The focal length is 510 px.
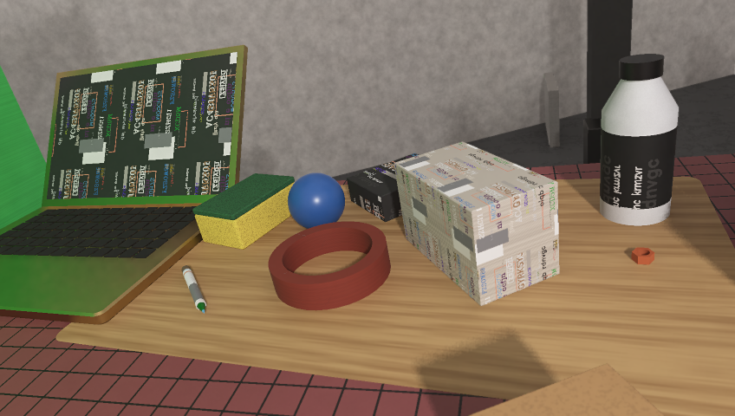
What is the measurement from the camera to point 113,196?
0.658 meters

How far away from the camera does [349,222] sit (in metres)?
0.463

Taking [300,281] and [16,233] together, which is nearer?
[300,281]

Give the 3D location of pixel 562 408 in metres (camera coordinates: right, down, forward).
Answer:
(0.073, 0.075, 0.192)

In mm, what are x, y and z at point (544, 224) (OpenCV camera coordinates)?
(123, 12, 356)

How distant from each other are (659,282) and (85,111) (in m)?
0.702

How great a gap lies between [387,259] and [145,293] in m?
0.224

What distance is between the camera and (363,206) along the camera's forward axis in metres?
0.538

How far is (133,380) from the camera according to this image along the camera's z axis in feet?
1.165

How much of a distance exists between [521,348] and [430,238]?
0.121 meters

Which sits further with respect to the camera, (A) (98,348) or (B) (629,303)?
(A) (98,348)

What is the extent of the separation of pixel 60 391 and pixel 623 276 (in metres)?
0.404

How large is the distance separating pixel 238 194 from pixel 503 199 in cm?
29.7

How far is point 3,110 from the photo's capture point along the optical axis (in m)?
0.689

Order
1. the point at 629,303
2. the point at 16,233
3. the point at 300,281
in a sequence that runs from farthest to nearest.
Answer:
the point at 16,233
the point at 300,281
the point at 629,303

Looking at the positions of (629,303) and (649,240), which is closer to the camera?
(629,303)

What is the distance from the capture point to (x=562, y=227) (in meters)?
0.437

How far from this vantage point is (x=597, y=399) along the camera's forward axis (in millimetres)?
193

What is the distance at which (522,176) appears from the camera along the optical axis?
0.363m

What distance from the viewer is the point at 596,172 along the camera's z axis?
1.717 feet

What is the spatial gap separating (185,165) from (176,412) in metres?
0.367

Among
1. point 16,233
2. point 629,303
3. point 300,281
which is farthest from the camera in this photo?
point 16,233

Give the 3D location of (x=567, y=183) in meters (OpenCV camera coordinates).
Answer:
(0.200, -0.025, 0.512)
